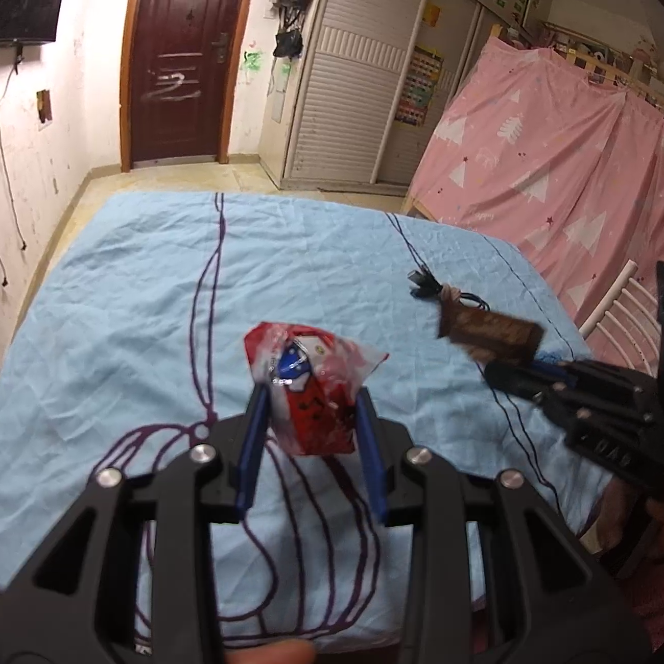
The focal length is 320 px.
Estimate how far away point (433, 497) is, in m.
0.061
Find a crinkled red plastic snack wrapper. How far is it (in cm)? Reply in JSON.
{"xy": [315, 372], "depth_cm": 10.9}
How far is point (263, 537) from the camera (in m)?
0.116
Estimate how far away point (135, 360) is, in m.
0.162
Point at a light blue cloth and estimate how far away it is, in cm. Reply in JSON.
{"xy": [99, 358], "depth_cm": 15.7}
